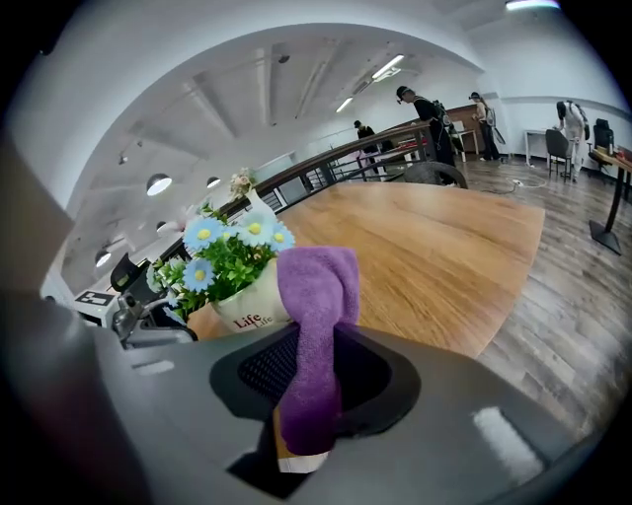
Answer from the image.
Operator: What distance is there between pixel [434, 226] and the pot at [247, 304]?
(A) 167 cm (B) 97 cm (C) 33 cm (D) 56 cm
Robot: C
Operator: What's the z-distance of the pot at [247, 304] from the camera?
(A) 12 cm (B) 18 cm (C) 9 cm
Robot: B
Operator: Say the depth of the purple cloth at [316, 295].
(A) 5 cm (B) 16 cm (C) 11 cm (D) 8 cm
Robot: C
Operator: Is pixel [427, 206] out past 10 cm from the camera?
(A) No (B) Yes
Robot: B
